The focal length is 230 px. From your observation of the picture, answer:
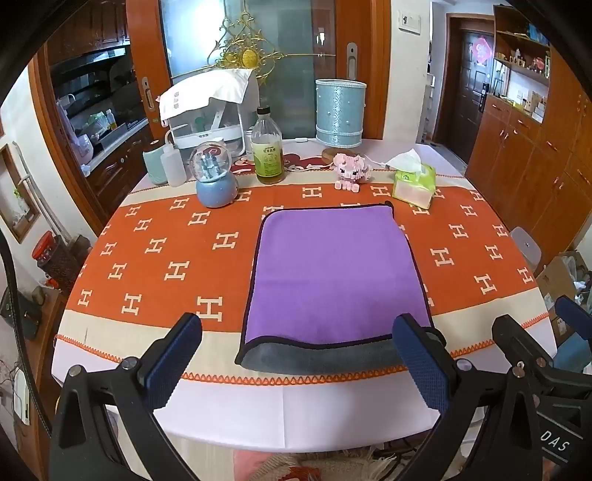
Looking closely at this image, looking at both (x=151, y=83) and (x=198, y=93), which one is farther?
(x=151, y=83)

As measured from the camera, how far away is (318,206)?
1.645 ft

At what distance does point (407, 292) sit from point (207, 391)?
1.134 ft

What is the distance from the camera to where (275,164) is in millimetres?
527

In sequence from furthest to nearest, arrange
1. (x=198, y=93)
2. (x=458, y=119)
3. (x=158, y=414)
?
1. (x=458, y=119)
2. (x=198, y=93)
3. (x=158, y=414)

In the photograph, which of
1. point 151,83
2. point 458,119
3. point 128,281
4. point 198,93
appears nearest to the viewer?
point 128,281

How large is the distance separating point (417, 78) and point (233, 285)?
3.026 feet

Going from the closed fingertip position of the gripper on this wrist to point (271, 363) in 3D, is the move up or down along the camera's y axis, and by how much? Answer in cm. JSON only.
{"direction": "down", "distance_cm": 10.8}

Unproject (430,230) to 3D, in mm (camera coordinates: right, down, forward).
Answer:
(299, -45, 438)

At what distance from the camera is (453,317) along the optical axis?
306mm

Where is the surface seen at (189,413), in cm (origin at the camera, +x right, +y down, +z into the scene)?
(-14.6, 22.7, 23.3)

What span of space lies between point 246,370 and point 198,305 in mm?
139

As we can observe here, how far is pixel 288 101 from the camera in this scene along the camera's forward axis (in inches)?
28.21

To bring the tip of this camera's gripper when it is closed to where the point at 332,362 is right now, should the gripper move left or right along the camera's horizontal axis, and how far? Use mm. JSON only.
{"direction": "right", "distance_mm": 50}

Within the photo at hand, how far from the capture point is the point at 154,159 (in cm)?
55.5

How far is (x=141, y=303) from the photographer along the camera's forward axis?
35.0cm

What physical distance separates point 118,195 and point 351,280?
5.609ft

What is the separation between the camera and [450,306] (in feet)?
1.047

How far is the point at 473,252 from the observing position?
1.281 feet

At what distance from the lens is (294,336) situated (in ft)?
1.011

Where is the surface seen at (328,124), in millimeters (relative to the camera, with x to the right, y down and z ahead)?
(89, -335, 535)

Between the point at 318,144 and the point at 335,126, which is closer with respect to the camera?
the point at 335,126

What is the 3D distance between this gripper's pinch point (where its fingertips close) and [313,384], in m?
0.199

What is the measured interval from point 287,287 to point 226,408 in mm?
211

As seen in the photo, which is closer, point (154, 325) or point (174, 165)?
point (154, 325)

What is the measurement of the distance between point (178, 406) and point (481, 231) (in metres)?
0.720

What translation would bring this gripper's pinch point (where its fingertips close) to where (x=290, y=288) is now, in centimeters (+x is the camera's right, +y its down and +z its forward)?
(-0.6, 2.5, 23.1)
